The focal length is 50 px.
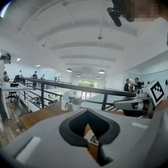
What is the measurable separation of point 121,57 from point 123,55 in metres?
0.184

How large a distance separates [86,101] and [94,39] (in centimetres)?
315.7

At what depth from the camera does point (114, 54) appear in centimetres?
289.1

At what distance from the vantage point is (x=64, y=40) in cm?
244.3

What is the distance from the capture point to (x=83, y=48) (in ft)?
9.683

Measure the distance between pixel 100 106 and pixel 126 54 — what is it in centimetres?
375.7

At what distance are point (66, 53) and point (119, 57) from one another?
13.539 feet

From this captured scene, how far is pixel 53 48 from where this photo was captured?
9.661 ft

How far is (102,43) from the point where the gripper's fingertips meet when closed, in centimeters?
350.1

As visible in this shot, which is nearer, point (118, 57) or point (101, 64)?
point (118, 57)

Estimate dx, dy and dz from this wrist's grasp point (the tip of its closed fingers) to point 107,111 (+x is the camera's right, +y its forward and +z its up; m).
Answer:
(0.289, 0.451, -0.310)

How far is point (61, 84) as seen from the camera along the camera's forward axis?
2.846 ft

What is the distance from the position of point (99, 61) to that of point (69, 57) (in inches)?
104.18

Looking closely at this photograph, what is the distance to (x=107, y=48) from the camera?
2559 millimetres

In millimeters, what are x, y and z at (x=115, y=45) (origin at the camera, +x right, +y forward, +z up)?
(1837, 2186, 2317)

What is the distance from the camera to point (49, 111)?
41.6 cm

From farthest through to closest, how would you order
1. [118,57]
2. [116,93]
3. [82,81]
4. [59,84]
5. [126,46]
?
[82,81] > [118,57] > [126,46] > [59,84] > [116,93]

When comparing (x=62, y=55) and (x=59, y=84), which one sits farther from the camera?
(x=62, y=55)

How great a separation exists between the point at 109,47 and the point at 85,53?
176.5 centimetres

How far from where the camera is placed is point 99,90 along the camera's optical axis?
0.744m

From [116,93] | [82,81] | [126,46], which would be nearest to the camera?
[116,93]

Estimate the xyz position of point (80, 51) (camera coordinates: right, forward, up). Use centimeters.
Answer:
(-27.6, 325.8, 241.0)

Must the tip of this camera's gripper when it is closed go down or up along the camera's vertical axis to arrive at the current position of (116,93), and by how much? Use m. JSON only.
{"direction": "down", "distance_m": 0.093}

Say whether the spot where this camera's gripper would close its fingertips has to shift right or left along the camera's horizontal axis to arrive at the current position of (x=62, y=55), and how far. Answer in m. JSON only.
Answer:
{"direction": "left", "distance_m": 1.937}

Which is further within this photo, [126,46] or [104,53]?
[104,53]

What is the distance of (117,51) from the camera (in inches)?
98.99

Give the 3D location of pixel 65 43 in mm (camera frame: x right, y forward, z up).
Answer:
(-1256, 2678, 2670)
